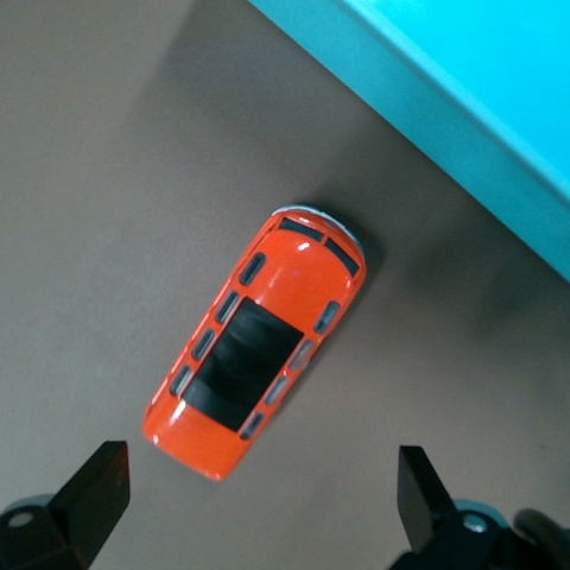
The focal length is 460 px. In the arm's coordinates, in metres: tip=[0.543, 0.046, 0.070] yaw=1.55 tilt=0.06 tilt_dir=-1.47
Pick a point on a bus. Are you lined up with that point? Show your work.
Bus: at (258, 343)
Going straight down, the gripper lands at: (274, 421)
Offset right in the image ≈ -0.006 m
Offset up in the image ≈ 0.035 m
Image right, in the arm's axes = (cos(yaw), sin(yaw)) = (cos(1.55), sin(1.55)) = (0.021, 1.000)
Image up, in the arm's axes = (-sin(yaw), cos(yaw)) = (-1.000, 0.021)
Move = offset right · image right + offset up · image up = -0.006 · (0.021, 1.000) + 0.035 · (-1.000, 0.021) = (-0.035, -0.005) m
New position = tip + move = (0.543, 0.046) + (-0.035, -0.005) = (0.508, 0.041) m
Distance to move = √((-0.035)² + (-0.005)²) = 0.035 m
Lined up (within 0.02 m)? 0.035 ≥ 0.02, so no
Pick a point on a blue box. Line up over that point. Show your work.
Blue box: at (508, 156)
Going straight down, the gripper lands at: (274, 421)
Offset right in the image ≈ 0.070 m
Offset up in the image ≈ 0.099 m
Image right, in the arm's axes = (cos(yaw), sin(yaw)) = (cos(1.55), sin(1.55)) = (0.021, 1.000)
Image up, in the arm's axes = (-sin(yaw), cos(yaw)) = (-1.000, 0.021)
Move = offset right · image right + offset up · image up = 0.070 · (0.021, 1.000) + 0.099 · (-1.000, 0.021) = (-0.098, 0.072) m
New position = tip + move = (0.543, 0.046) + (-0.098, 0.072) = (0.445, 0.118) m
Distance to move = √((-0.098)² + 0.072²) = 0.122 m
Lined up already (within 0.02 m)? 0.122 ≥ 0.02, so no
